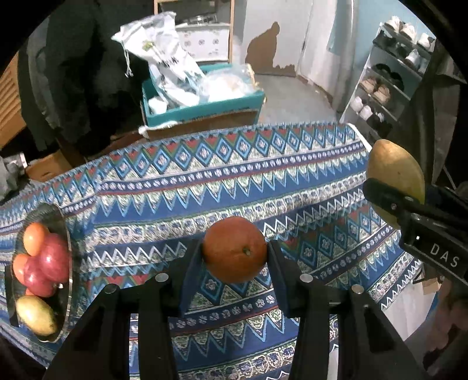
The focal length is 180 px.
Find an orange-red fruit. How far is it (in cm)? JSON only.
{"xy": [234, 245], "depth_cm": 10.3}
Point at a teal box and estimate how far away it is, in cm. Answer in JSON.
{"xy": [251, 102], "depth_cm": 47.6}
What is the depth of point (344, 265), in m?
0.226
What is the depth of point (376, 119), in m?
0.734
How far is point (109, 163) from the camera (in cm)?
25.2
